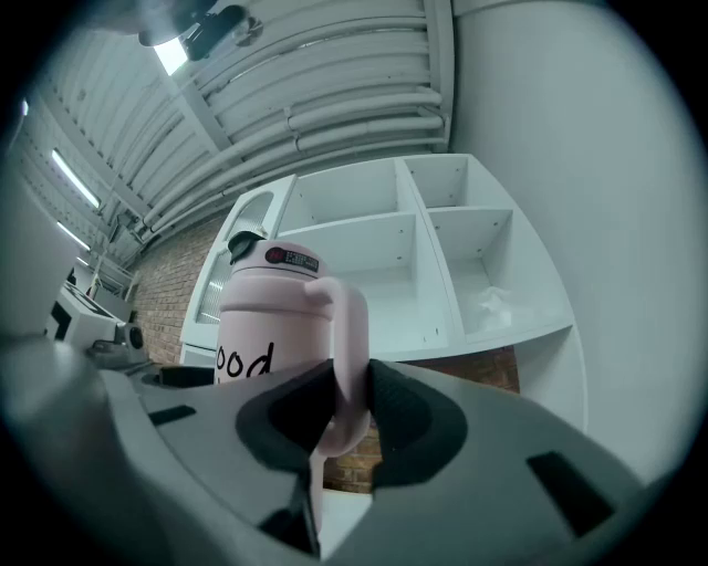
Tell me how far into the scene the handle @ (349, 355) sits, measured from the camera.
About 3.8 inches.
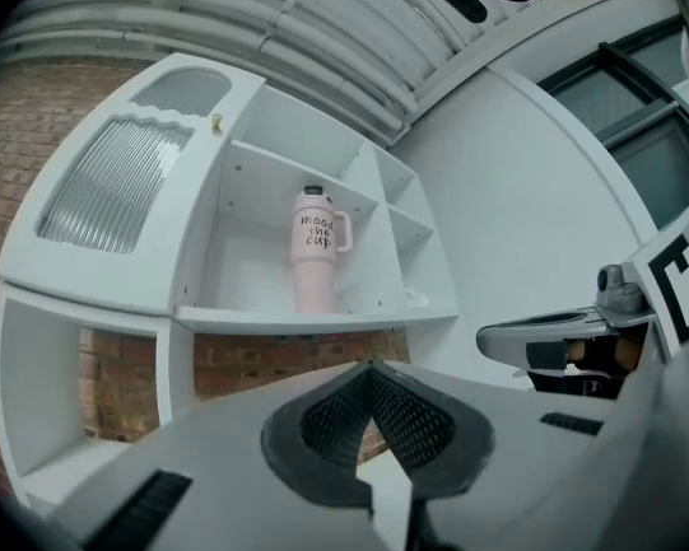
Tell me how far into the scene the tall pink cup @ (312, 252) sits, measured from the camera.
About 13.3 inches.
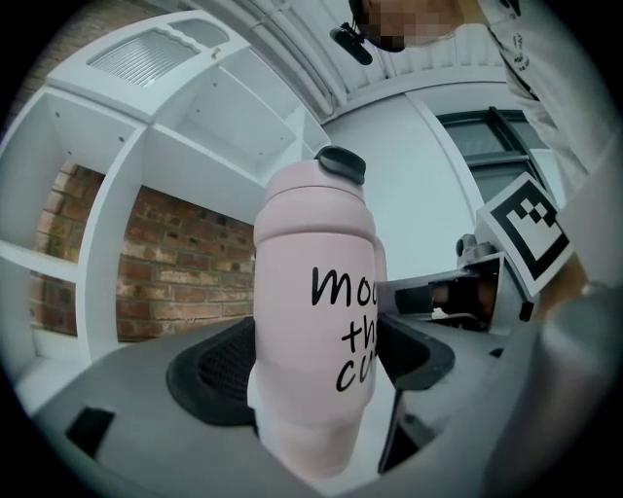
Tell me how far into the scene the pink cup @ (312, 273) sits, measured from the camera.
About 2.6 inches.
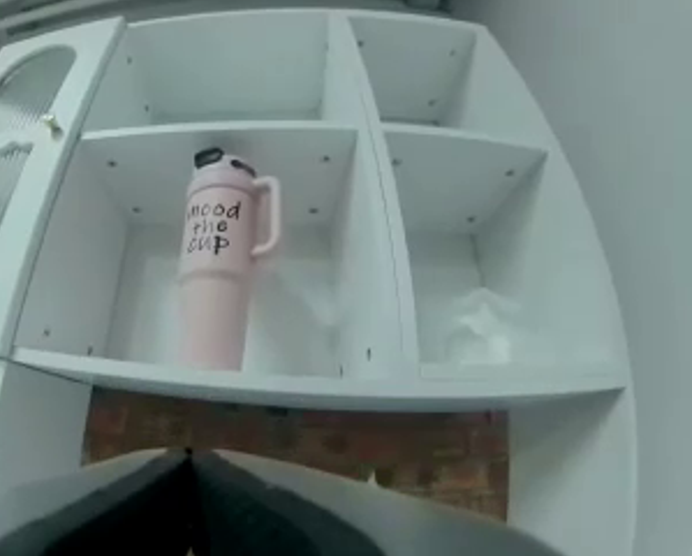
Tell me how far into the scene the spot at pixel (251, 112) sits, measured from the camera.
About 28.6 inches.
